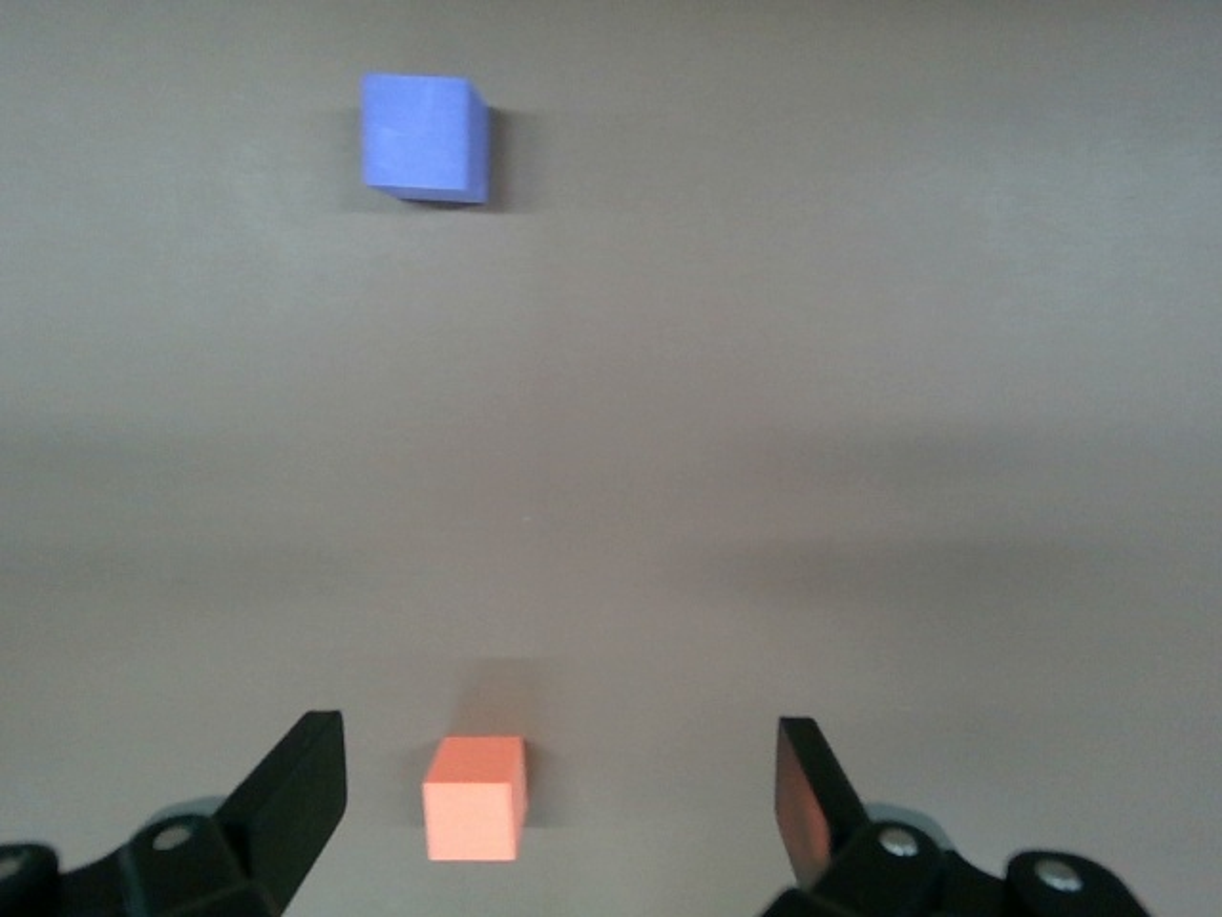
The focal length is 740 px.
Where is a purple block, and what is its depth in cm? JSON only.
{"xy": [421, 134], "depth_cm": 41.4}
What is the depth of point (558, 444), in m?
0.517
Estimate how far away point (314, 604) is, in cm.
54.6
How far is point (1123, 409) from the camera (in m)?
0.506
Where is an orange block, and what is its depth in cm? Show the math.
Position in the image: (476, 797)
Edges: (422, 799), (527, 799)
Size in pixels = 527 - 422 = 105 px
Physical size: about 7.8 cm
Depth = focal length * physical size / size in pixels = 740 * 7.8 / 105 = 55.0 cm
